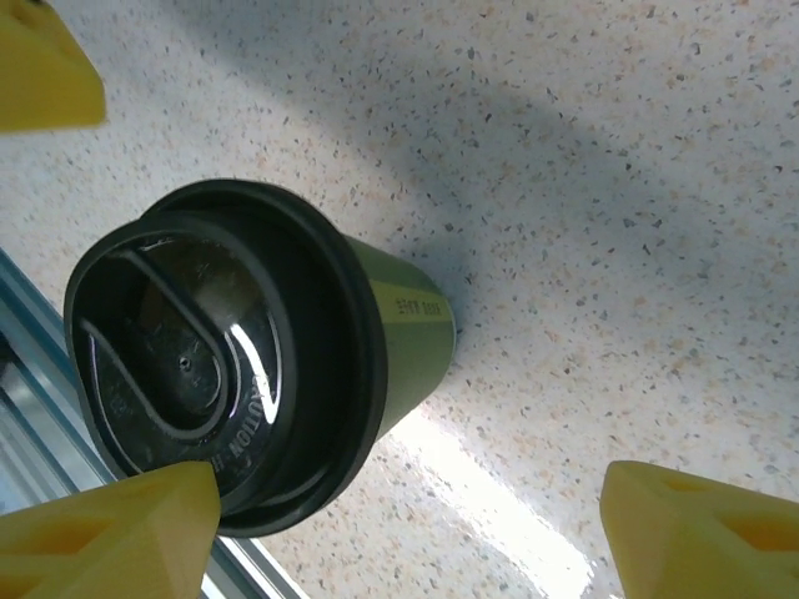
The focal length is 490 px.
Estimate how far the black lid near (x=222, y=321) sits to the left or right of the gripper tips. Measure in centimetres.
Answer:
4 cm to the left
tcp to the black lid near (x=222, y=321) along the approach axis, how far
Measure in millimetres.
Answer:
25 mm
